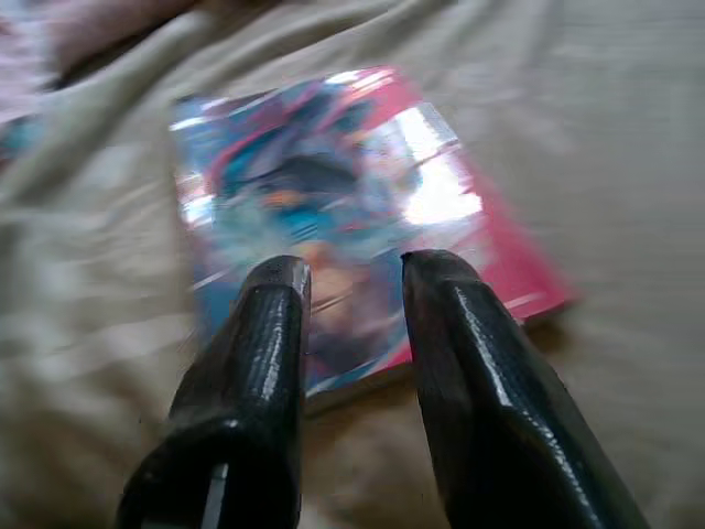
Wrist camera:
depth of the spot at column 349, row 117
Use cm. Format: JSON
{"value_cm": 27.2}
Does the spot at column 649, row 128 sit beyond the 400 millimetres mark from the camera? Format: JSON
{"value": false}
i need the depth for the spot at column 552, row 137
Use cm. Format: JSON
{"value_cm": 25.1}
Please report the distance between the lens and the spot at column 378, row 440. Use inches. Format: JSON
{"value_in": 6.7}
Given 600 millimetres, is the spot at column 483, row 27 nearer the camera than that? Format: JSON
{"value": true}
